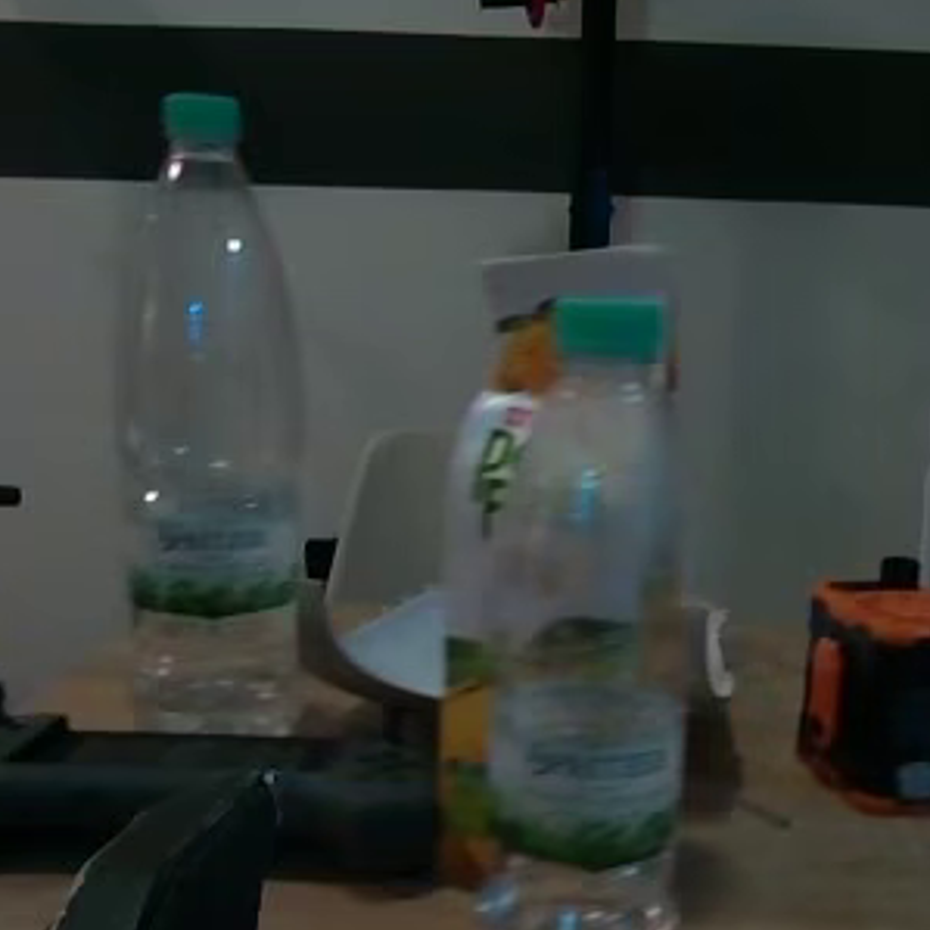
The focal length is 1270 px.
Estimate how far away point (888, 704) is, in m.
0.53
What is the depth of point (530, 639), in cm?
36.0
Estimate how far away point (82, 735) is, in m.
0.52
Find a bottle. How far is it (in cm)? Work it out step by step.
Position in the image: (576, 916)
Endpoints: (497, 660), (680, 666)
Apparent size = √((680 − 497)² + (666 − 660)²) = 183 px
Actual size ≈ 5.3 cm
Depth = focal length × actual size ÷ apparent size = 1270 × 5.3 ÷ 183 = 36.8 cm
